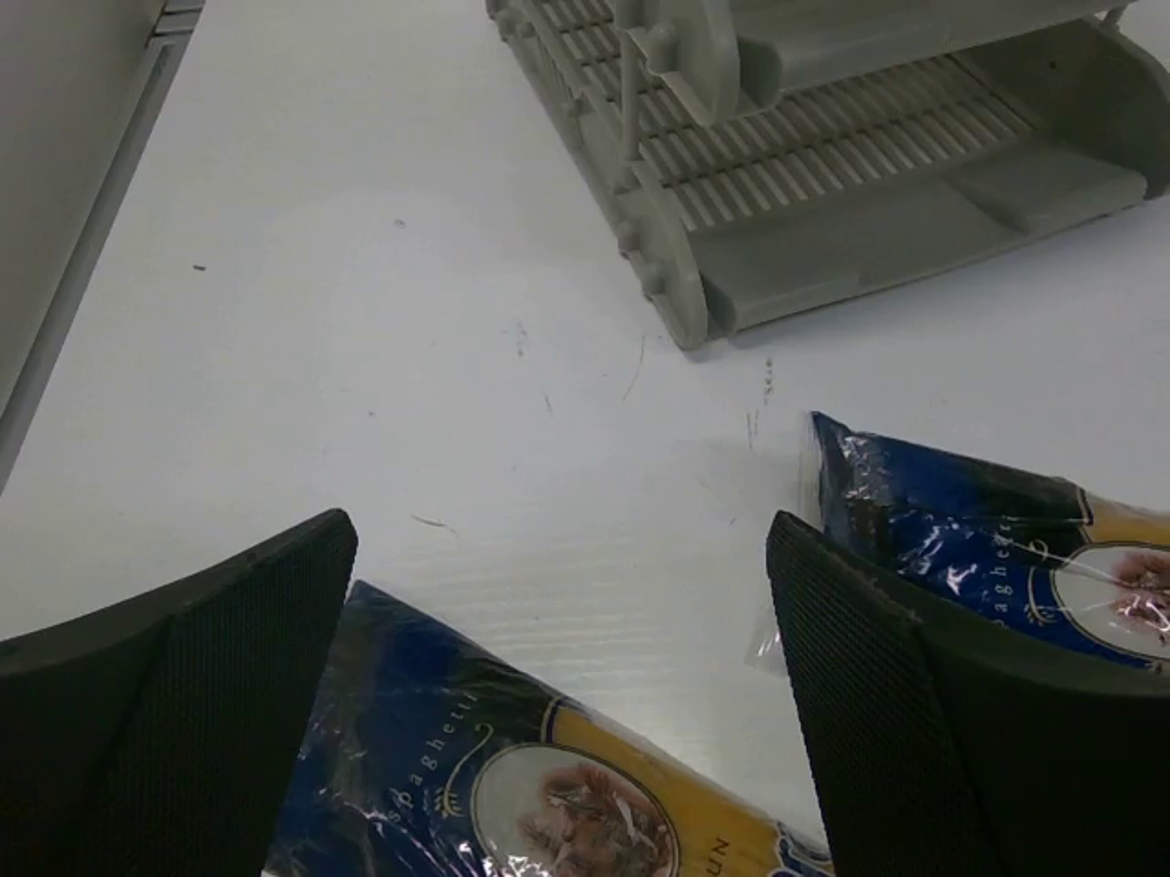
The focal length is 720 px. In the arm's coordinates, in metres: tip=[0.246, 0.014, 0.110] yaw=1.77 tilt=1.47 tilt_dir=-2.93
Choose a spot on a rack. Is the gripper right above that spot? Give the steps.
Rack: pixel (787, 156)
Spot straight below the gripper: (584, 671)
Gap right in the image ≈ 0.101 m
Gap up in the image ≈ 0.260 m
Image right, in the arm's axes = (cos(yaw), sin(yaw)) = (cos(1.77), sin(1.77)) = (-0.198, 0.980)
Image up, in the arm's axes = (-sin(yaw), cos(yaw)) = (-0.980, -0.198)
Move = gap right * image right + gap up * image up = 0.101 * (-0.198, 0.980) + 0.260 * (-0.980, -0.198) = (-0.275, 0.047) m
New position = tip + move = (0.246, 0.014) + (-0.275, 0.047) = (-0.029, 0.061) m
Distance to move = sqrt((-0.275)^2 + 0.047^2) = 0.279 m
Lined up (within 0.02 m)? 0.279 >= 0.02, so no
